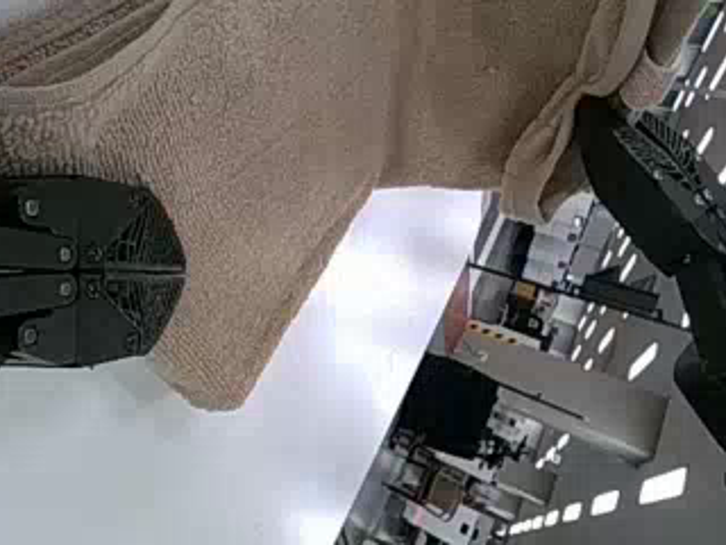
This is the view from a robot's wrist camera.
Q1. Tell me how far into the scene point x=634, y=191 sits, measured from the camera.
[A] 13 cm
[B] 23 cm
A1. [B]

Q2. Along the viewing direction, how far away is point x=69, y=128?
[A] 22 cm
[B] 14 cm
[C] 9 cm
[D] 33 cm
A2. [B]

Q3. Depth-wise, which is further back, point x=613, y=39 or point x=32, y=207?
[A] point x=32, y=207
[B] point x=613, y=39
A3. [B]

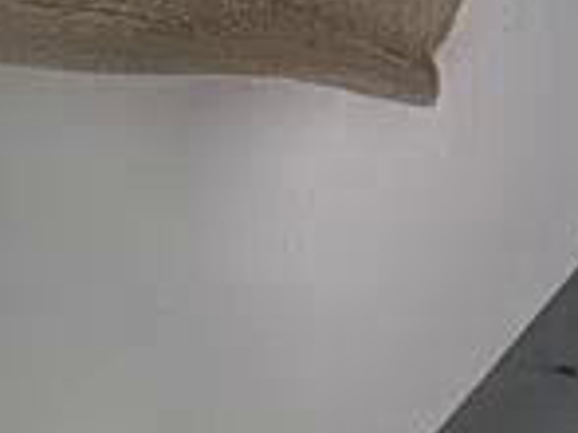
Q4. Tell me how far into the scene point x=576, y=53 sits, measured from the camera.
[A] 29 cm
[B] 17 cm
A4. [A]

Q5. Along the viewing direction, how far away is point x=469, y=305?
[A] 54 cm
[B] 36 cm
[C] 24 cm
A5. [B]

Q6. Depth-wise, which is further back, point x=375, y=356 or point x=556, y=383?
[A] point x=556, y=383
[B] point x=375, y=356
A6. [A]

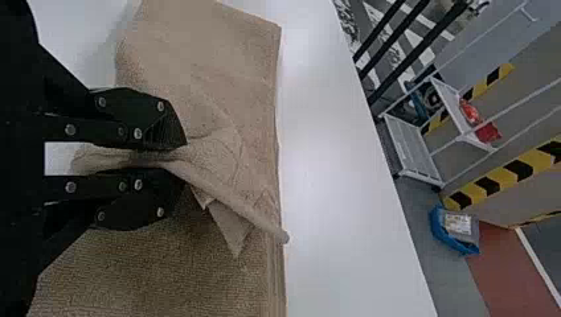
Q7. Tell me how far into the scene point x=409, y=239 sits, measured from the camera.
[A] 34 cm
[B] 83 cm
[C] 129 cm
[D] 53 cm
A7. [A]

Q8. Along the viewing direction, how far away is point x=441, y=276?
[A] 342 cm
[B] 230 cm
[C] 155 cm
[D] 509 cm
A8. [C]

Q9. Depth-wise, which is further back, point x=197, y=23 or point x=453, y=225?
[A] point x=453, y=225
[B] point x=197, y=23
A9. [A]

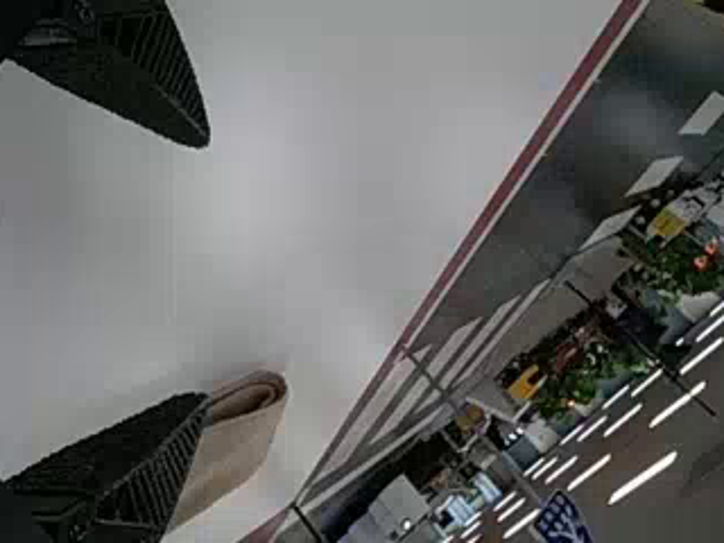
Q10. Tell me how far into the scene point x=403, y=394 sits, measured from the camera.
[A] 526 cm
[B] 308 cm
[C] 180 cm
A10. [A]

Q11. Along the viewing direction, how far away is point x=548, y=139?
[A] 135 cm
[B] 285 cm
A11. [B]

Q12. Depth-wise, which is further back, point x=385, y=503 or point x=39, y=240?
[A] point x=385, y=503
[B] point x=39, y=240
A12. [A]

